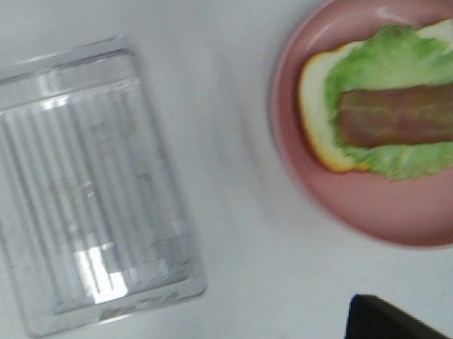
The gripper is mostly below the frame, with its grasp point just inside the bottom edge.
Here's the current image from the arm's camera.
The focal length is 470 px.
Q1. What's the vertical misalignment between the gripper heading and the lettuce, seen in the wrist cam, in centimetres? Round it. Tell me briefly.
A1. 5 cm up in the tool frame.

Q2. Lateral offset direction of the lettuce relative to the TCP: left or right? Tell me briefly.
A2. Looks like right.

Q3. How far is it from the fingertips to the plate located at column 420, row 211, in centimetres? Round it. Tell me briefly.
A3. About 33 cm from the plate located at column 420, row 211.

